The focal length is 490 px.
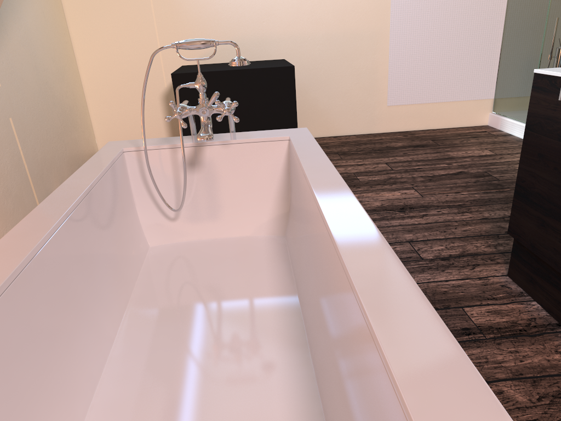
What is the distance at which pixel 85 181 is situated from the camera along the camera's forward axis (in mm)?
1422

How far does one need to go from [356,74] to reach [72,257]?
3952 mm

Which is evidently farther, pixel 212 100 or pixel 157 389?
pixel 212 100

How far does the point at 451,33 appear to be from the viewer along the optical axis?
14.8 feet

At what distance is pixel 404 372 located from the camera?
23.2 inches

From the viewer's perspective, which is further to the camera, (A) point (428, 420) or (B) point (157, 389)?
(B) point (157, 389)

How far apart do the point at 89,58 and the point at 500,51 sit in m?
3.82

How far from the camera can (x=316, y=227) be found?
120 cm

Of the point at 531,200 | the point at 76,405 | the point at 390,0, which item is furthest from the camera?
the point at 390,0

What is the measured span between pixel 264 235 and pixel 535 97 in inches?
43.6

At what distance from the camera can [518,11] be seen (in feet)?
14.0

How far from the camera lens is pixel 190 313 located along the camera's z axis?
142 centimetres

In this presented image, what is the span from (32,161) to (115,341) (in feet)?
7.88

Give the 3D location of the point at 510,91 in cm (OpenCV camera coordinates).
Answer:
(213, -128, 450)

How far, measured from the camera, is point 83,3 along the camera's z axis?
4179mm

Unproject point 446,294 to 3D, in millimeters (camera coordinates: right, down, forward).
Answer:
(678, 265, 1986)

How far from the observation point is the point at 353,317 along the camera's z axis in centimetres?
81

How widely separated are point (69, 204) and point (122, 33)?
3593mm

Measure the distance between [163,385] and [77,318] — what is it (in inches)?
10.3

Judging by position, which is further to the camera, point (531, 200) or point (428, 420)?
point (531, 200)

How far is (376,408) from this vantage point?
69 cm

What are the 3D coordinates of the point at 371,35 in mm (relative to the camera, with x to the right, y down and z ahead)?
(837, -1790, 4482)

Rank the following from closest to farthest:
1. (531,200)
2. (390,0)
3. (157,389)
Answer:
(157,389) < (531,200) < (390,0)
